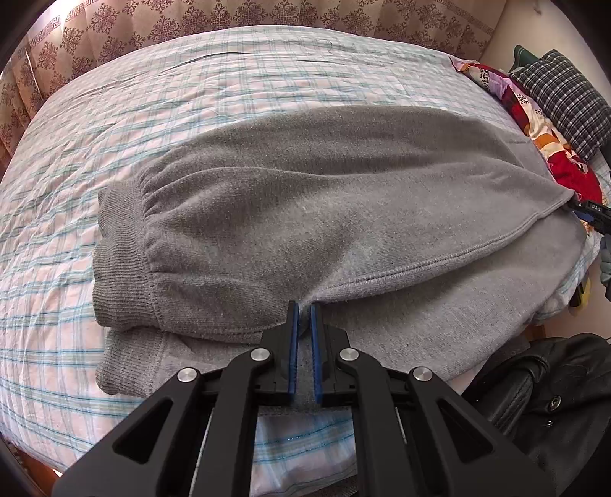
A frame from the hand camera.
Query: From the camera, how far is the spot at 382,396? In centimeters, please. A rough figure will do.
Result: 6 cm, roughly.
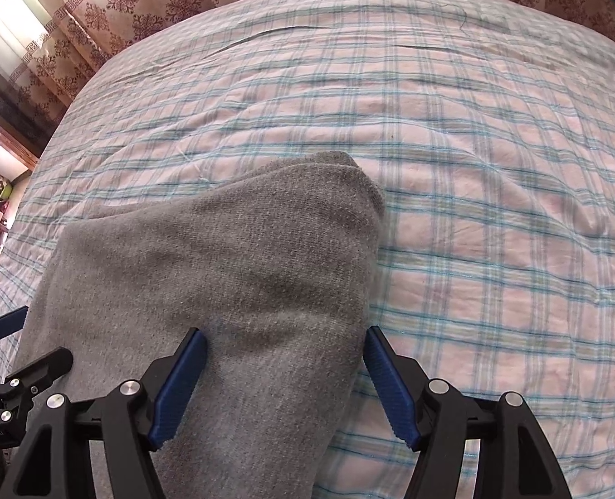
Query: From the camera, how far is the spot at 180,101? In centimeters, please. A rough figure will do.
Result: 27 cm, roughly.
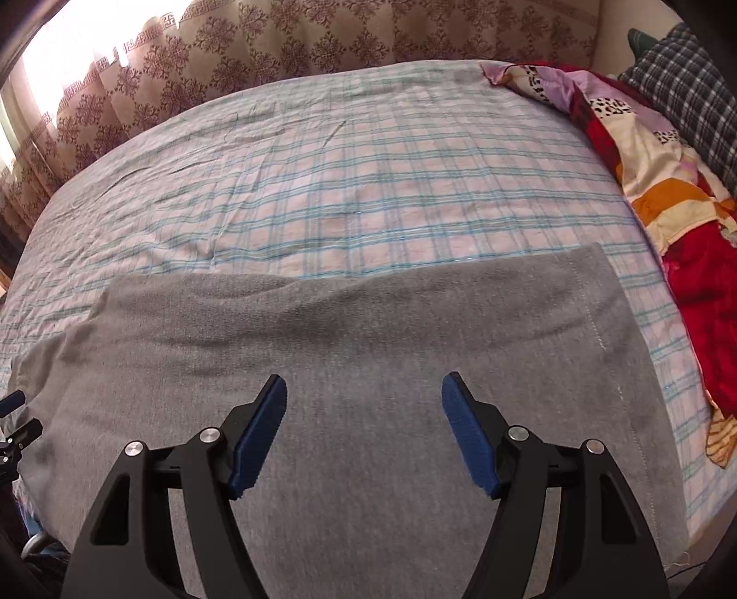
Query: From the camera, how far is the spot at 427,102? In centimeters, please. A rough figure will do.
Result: 33 cm, roughly.
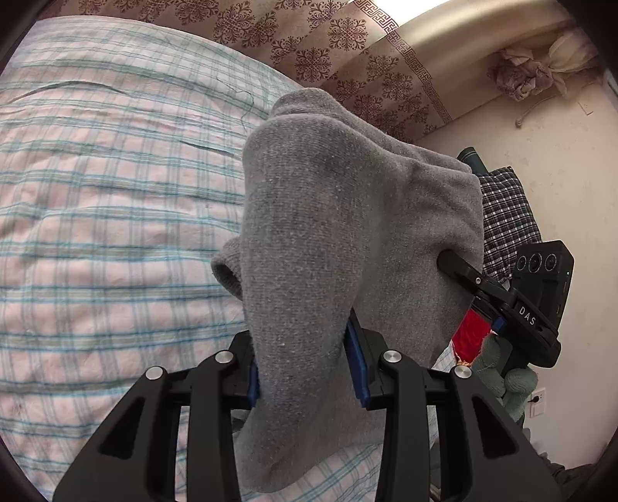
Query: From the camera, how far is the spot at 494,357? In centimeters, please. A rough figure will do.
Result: 15 cm, roughly.
